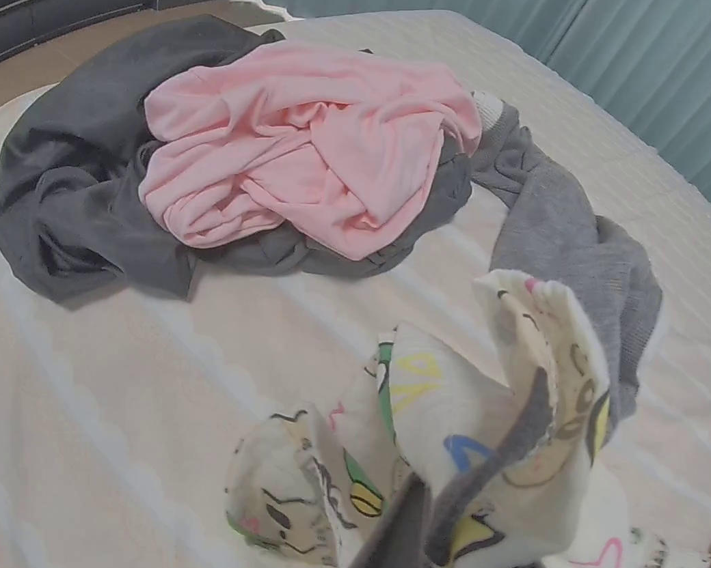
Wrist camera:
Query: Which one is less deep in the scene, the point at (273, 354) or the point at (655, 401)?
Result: the point at (273, 354)
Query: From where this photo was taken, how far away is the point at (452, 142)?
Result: approximately 12.3 inches
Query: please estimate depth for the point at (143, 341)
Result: approximately 8.4 inches
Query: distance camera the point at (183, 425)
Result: approximately 7.6 inches
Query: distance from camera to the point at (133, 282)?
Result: approximately 9.1 inches
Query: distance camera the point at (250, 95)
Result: approximately 8.1 inches
